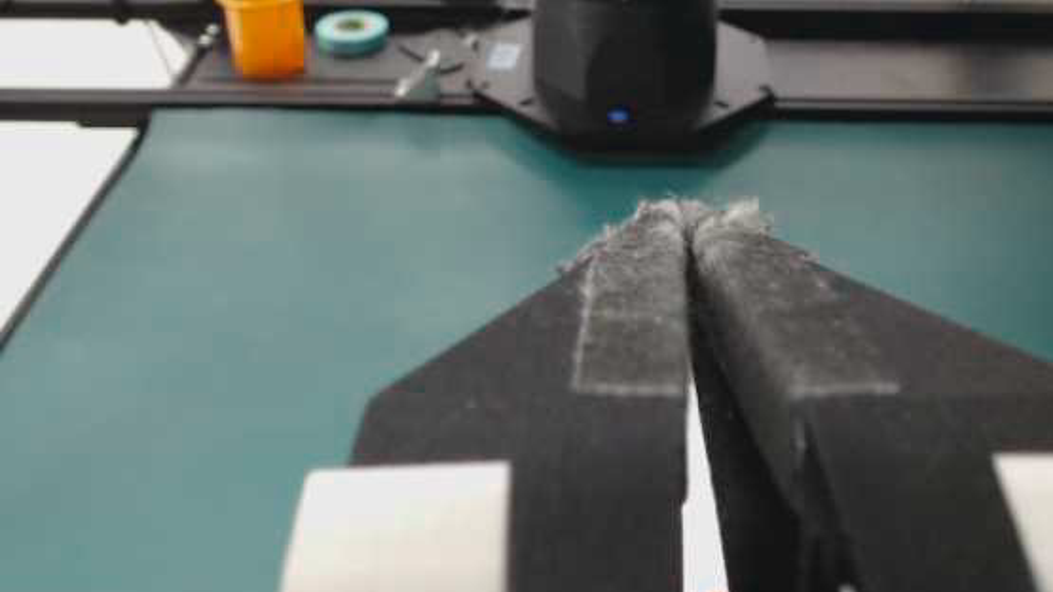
will need to grip the tape roll at 351,31, how wide is it 0.057 meters.
How far are the tape roll at 351,31 and the orange cup at 262,21 from each other? 0.088 meters.
